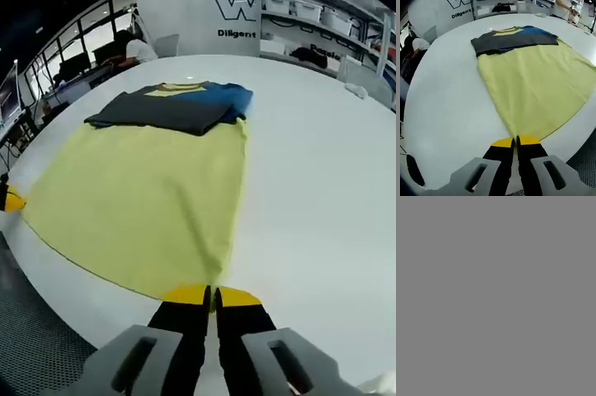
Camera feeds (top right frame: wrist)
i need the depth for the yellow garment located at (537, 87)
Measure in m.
0.157
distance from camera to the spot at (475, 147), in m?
0.126
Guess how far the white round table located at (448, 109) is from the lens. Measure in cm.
16.8
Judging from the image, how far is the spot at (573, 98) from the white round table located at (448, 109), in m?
0.263
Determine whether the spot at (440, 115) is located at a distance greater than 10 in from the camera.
no
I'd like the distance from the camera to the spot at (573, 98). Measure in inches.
5.1
